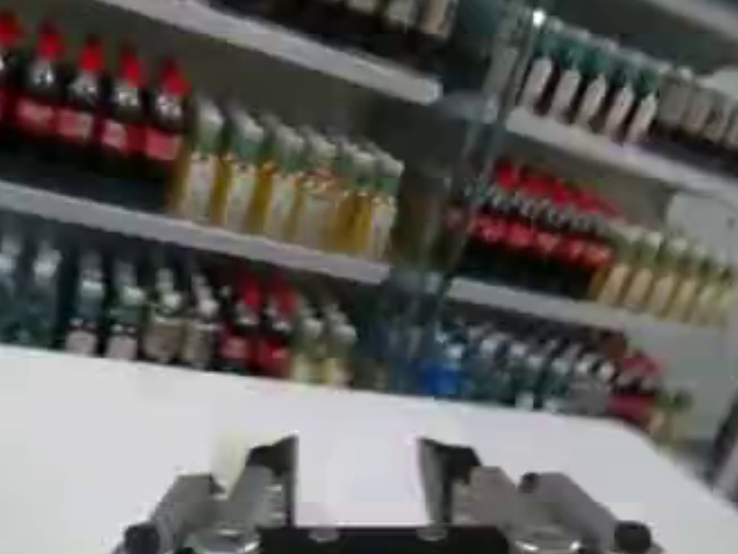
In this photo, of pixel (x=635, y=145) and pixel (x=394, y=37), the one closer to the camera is pixel (x=394, y=37).
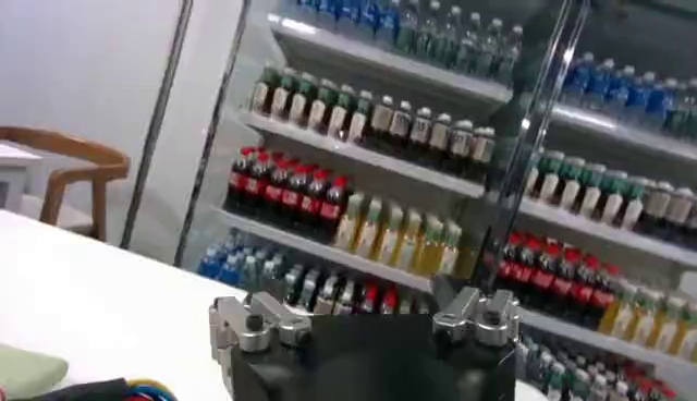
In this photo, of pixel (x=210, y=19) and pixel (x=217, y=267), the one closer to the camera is pixel (x=217, y=267).
